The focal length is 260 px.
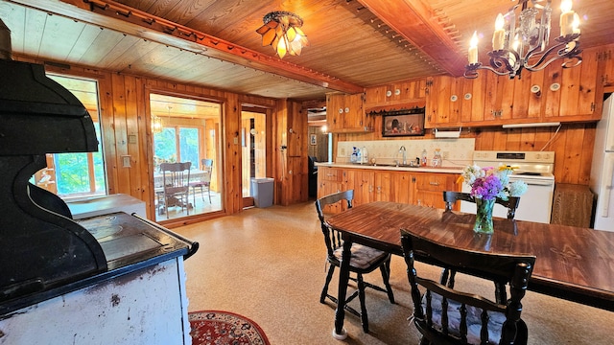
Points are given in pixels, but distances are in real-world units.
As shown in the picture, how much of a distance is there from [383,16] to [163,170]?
4224 millimetres

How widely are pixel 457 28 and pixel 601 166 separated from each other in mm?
1954

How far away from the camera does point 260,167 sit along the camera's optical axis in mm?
5609

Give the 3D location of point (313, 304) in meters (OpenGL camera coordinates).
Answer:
(0.05, -1.06, -2.05)

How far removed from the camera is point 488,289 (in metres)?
2.26

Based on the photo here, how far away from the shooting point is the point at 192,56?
2.81 meters

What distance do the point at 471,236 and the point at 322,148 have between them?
6.38m

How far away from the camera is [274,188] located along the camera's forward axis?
18.3 ft

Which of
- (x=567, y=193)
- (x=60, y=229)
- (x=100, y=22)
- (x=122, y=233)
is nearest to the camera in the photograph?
(x=60, y=229)

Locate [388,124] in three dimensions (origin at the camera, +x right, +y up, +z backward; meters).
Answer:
(1.42, 0.85, -4.46)

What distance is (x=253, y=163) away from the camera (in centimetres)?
563

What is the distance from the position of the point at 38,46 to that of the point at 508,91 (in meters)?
5.22

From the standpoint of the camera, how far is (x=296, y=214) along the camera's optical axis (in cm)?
474

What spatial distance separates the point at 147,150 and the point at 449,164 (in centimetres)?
449

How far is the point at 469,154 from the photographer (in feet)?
12.2

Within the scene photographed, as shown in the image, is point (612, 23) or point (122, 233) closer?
point (122, 233)

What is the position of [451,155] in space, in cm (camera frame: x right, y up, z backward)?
(218, 25, -386)

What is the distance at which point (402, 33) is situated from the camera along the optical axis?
2070 millimetres

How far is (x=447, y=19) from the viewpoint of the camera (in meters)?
2.12

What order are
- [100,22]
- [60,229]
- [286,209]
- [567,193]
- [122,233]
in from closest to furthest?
1. [60,229]
2. [122,233]
3. [100,22]
4. [567,193]
5. [286,209]

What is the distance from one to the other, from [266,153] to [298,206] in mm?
1333

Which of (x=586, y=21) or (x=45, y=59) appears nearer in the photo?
(x=586, y=21)

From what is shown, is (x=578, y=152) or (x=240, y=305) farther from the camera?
(x=578, y=152)
